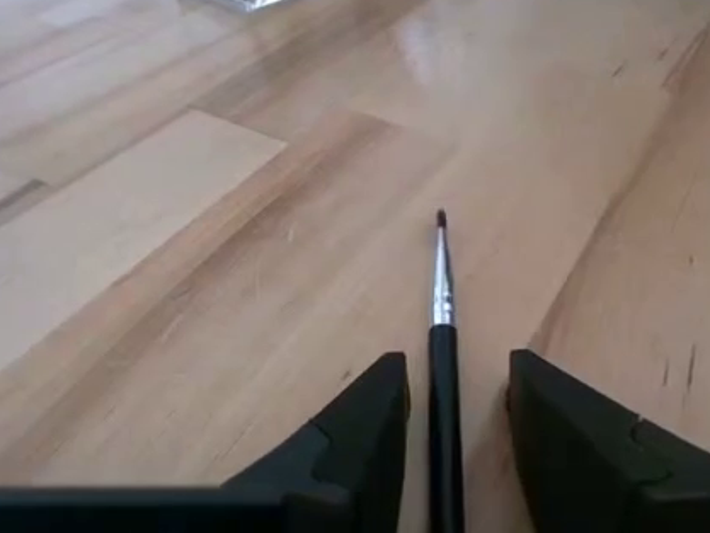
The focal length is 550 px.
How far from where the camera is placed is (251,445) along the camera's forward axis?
0.09 m

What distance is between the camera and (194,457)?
9.2 cm

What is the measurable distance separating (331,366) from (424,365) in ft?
0.06

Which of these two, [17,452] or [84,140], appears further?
[84,140]

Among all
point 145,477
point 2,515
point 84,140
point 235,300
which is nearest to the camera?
point 2,515

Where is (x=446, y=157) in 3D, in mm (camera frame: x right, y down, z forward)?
(22, -26, 129)

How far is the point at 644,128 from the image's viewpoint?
12.6cm

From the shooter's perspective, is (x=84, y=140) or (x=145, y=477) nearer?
(x=145, y=477)

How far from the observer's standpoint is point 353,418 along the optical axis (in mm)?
76

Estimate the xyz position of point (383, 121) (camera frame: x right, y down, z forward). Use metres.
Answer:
(0.008, -0.037, 0.143)

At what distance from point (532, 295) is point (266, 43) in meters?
0.13

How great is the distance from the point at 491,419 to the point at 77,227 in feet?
0.34

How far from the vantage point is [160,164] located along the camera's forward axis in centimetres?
14.7

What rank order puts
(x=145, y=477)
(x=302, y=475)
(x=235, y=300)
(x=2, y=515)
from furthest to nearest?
1. (x=235, y=300)
2. (x=145, y=477)
3. (x=302, y=475)
4. (x=2, y=515)

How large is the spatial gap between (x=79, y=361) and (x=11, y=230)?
50 millimetres

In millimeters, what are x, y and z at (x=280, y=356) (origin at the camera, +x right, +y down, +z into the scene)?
(-13, 16, 101)

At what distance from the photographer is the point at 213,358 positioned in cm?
10.4

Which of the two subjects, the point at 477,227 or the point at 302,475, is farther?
the point at 477,227

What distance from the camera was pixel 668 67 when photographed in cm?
14.1

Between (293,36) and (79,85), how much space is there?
0.223ft

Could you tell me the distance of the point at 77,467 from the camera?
0.10 m

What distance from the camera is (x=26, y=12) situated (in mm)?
221

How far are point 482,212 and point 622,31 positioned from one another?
0.282 ft
